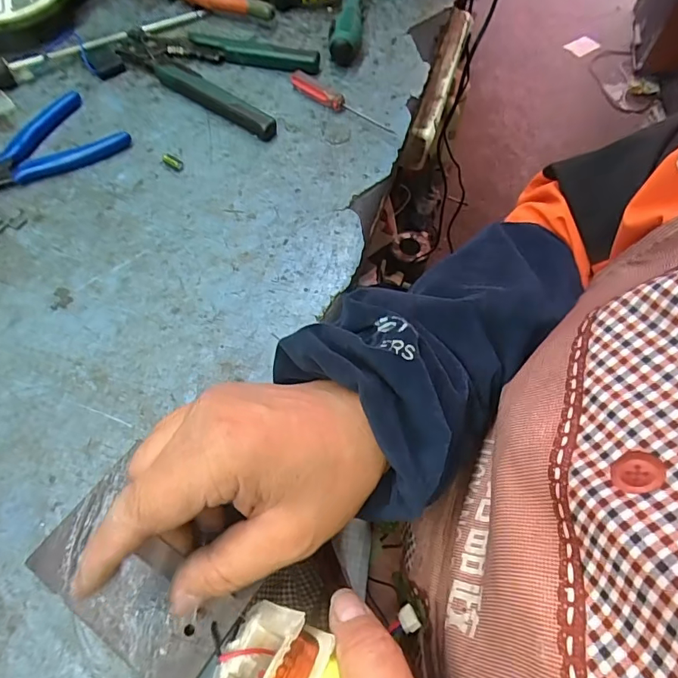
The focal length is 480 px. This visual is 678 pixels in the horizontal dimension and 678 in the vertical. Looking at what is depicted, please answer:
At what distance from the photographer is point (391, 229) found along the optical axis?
2.549 ft

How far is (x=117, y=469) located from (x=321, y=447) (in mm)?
134

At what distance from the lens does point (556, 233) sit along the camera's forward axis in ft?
1.037

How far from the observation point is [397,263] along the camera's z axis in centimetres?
126.5

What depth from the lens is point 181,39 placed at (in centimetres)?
45.3

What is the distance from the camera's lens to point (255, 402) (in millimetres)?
209

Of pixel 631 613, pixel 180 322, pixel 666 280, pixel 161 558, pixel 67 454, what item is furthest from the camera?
pixel 180 322

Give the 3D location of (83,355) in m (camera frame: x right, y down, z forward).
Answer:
(-0.167, 0.011, 0.312)

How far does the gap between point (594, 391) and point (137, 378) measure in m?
0.259

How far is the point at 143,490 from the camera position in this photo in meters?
0.186

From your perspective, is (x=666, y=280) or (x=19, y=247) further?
(x=19, y=247)

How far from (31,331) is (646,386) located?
353 millimetres

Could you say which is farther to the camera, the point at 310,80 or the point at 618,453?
the point at 310,80

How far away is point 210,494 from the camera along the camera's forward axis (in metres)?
0.188

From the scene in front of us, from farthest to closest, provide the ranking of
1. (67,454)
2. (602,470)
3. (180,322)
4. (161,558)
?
1. (180,322)
2. (67,454)
3. (161,558)
4. (602,470)

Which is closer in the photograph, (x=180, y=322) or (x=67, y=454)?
(x=67, y=454)

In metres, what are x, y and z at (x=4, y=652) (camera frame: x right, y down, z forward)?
(-0.166, 0.156, 0.237)

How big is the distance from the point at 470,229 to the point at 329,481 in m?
1.423

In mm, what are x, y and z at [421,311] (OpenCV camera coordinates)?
(45, -15, 260)

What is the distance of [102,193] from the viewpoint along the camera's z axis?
1.237 ft

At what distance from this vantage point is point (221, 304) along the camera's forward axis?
0.333 m

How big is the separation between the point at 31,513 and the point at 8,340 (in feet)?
0.388

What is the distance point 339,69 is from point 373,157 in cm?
12.3
